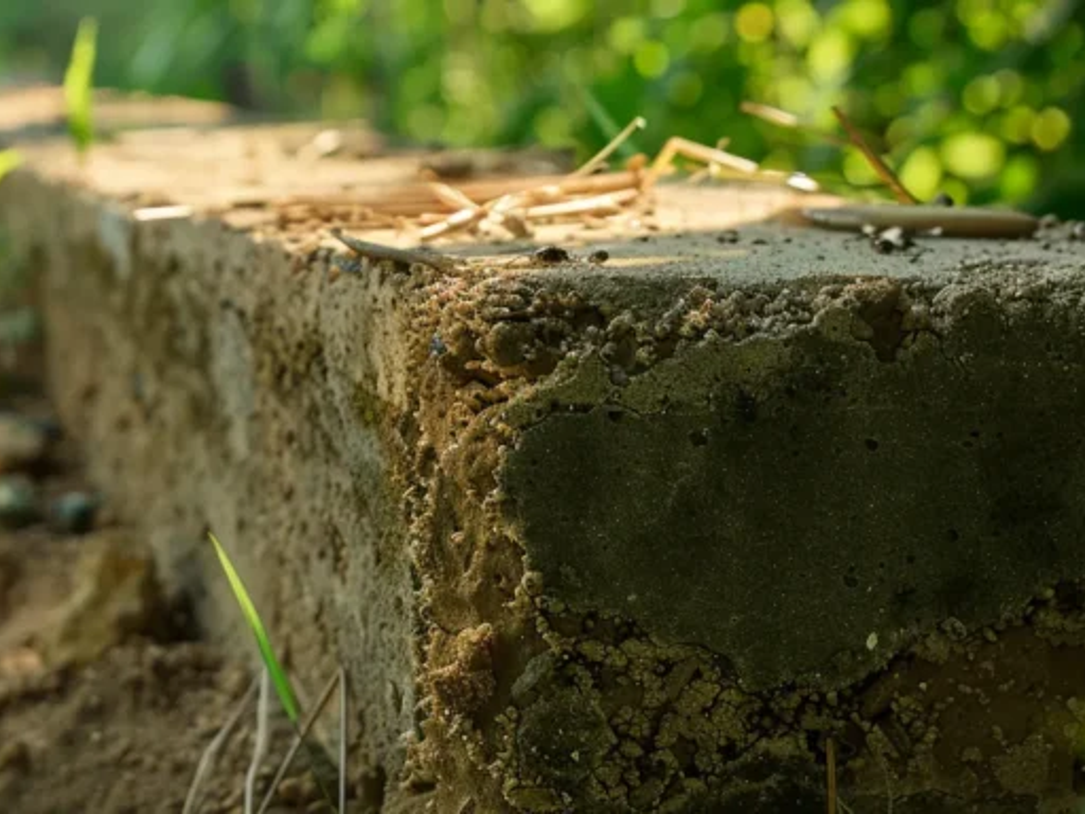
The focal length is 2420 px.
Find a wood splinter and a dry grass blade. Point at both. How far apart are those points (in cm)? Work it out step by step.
Wood splinter: at (399, 253), depth ≈ 56.3 cm
Dry grass blade: at (439, 206), depth ≈ 67.0 cm
Difference in the image plane ≈ 2.2 cm
Depth difference = 67.0 - 56.3 = 10.7 cm
Total distance = sqrt(difference in the image plane^2 + depth difference^2) = sqrt(2.2^2 + 10.7^2) = 10.9 cm
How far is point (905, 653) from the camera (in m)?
0.530
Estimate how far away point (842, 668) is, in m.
0.527
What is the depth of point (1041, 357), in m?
0.519
